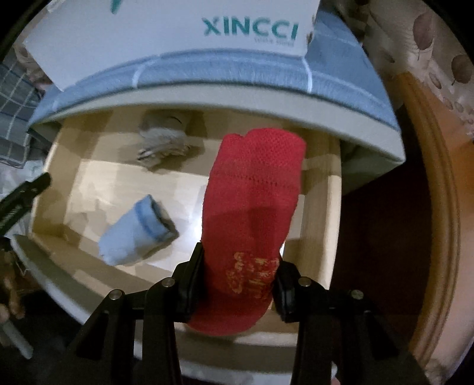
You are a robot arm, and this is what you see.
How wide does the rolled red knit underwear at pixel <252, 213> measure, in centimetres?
4.0 cm
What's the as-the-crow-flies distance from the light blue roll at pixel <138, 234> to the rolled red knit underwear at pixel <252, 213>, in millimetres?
150 mm
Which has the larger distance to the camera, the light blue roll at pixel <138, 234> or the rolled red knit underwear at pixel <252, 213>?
The light blue roll
